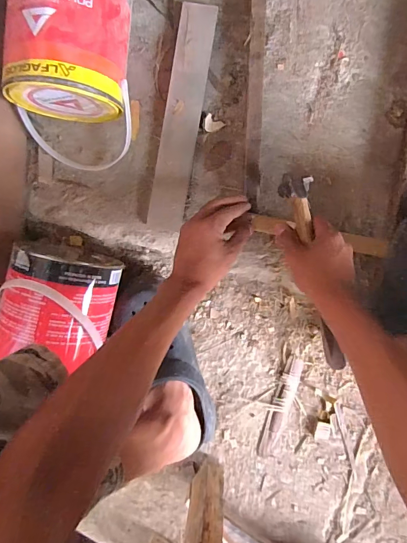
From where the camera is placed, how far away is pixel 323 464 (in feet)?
2.080

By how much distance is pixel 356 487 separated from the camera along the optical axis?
633 mm

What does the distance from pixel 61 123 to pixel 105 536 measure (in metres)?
0.681

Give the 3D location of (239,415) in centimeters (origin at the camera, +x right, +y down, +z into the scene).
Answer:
(5.8, 23.3, 62.7)

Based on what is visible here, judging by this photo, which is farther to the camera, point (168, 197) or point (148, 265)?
point (148, 265)

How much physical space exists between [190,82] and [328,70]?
0.673ft

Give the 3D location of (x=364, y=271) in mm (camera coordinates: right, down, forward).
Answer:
(234, -1, 551)

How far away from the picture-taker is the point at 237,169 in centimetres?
55.1

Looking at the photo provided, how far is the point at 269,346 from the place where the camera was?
61.5 centimetres

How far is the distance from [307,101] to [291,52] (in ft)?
0.250

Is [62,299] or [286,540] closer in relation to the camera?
[62,299]

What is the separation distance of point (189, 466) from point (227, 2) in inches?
28.68

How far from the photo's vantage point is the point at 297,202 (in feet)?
1.498

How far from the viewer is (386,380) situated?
13.39 inches

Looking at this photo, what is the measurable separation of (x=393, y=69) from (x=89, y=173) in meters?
0.471

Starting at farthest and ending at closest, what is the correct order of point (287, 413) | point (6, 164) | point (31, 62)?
point (287, 413), point (6, 164), point (31, 62)

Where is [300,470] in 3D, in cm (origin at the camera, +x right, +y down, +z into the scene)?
(15.7, 32.2, 63.7)

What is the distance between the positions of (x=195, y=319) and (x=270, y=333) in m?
0.123

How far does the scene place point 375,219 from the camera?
54.9 centimetres

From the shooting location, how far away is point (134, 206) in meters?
0.552

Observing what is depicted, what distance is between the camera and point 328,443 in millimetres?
627

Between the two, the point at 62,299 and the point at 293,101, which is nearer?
the point at 62,299

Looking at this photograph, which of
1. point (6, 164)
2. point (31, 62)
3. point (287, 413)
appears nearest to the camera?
point (31, 62)
